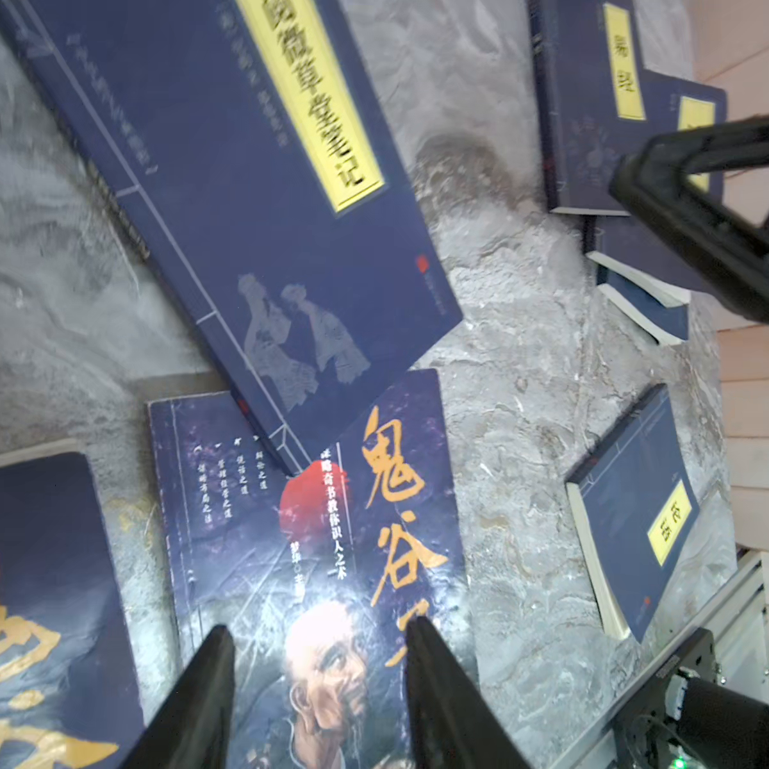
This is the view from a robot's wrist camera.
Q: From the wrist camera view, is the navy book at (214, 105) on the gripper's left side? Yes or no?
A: Yes
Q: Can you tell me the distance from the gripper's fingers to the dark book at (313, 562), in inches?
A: 3.5 in
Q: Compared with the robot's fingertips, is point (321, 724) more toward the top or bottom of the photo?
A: Bottom
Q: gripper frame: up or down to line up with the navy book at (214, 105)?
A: Up
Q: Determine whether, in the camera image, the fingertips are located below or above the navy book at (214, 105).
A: Below
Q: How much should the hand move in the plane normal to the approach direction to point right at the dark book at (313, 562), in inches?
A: 0.1 in to the left, 2.1 in down
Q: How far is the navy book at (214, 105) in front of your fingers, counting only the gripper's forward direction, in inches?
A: 5.3 in
